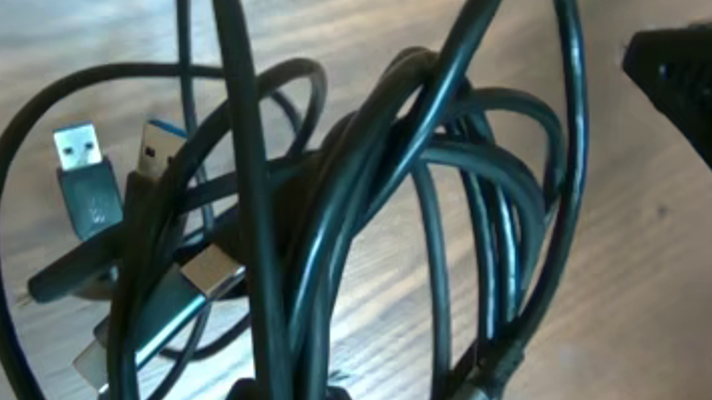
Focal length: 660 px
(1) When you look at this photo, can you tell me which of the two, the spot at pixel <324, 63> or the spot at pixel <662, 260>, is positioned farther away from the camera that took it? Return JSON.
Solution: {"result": "spot at pixel <662, 260>"}
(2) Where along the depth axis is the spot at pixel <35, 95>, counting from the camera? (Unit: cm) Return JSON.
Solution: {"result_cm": 25.3}
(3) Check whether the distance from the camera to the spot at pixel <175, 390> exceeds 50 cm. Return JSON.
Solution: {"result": false}
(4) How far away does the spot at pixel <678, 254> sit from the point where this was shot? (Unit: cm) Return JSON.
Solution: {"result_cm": 40.2}
